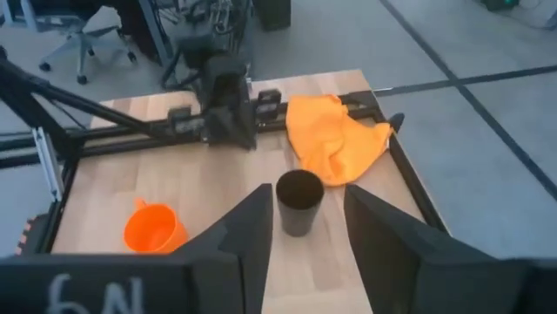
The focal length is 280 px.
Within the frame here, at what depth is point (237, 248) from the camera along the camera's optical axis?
0.200ft

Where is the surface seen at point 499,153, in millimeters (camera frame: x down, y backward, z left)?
(-21, -1667, -1314)

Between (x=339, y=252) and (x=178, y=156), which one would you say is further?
(x=178, y=156)

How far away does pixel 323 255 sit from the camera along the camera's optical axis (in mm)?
502

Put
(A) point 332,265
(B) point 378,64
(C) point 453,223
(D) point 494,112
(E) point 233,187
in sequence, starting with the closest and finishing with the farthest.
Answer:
(A) point 332,265, (E) point 233,187, (C) point 453,223, (D) point 494,112, (B) point 378,64

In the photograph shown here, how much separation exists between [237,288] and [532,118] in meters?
2.454

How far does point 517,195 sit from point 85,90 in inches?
107.03

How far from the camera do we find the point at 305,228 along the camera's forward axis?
19.50 inches

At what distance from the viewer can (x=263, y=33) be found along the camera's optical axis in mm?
2510

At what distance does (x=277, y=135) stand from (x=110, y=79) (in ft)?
6.015

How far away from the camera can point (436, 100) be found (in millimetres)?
1950

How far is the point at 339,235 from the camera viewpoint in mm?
525

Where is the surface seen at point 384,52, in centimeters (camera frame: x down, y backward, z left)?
(-85.2, -231.4, -86.7)

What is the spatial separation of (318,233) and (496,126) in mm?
1869

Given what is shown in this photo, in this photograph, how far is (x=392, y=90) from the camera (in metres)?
2.034

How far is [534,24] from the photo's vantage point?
2553mm

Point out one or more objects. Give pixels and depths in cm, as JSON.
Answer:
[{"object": "black cup", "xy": [298, 201], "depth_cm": 49.9}]

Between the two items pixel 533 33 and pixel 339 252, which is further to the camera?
pixel 533 33
